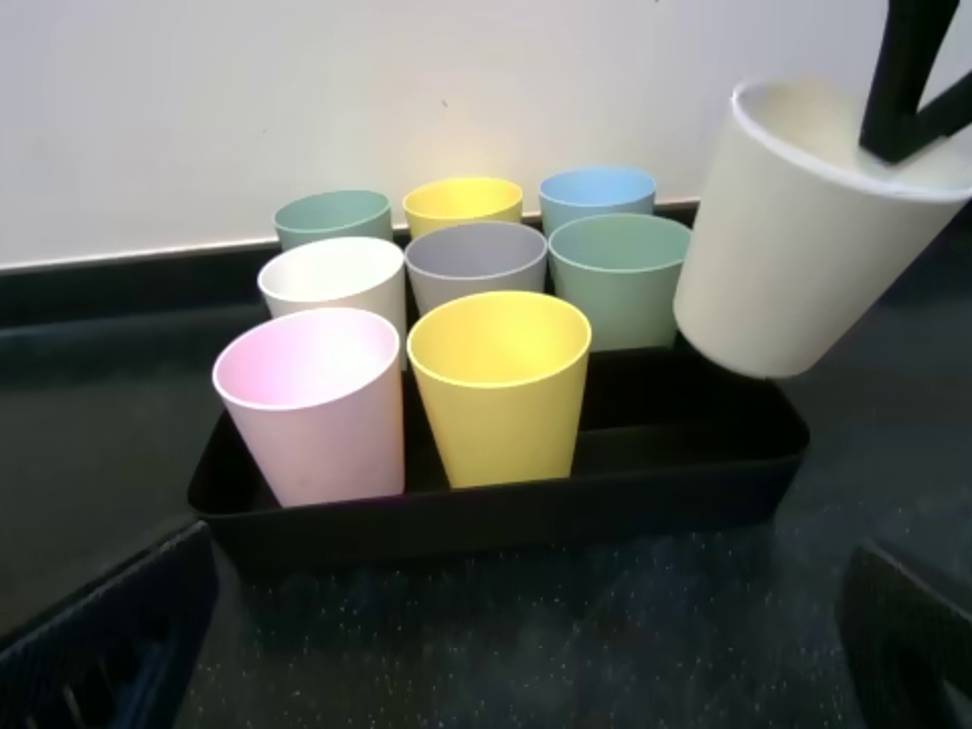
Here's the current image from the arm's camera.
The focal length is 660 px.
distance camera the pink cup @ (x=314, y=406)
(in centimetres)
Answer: ~23.4 centimetres.
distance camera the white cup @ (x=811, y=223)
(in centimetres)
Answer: ~19.3 centimetres.
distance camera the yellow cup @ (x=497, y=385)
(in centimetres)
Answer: ~23.1 centimetres.
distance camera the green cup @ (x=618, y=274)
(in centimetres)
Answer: ~31.9 centimetres.
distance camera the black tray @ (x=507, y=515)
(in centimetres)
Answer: ~26.9 centimetres.
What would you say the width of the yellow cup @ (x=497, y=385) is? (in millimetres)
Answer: ~63 millimetres.
